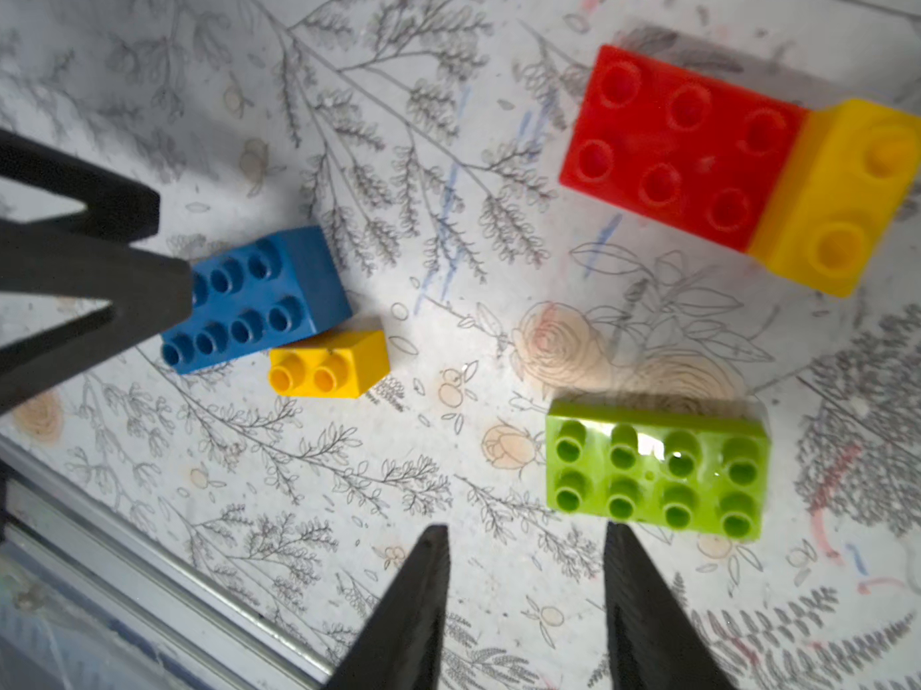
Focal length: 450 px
[request] Which vertical rule-of-thirds line is the red brick at (673,151) nearer to: left or right?
[reply] Right
[request] If I flick the lime-green brick at (656,467) sideways toward whichever left-or-right border of the image is farthest, does it go right or left?
[reply] Left
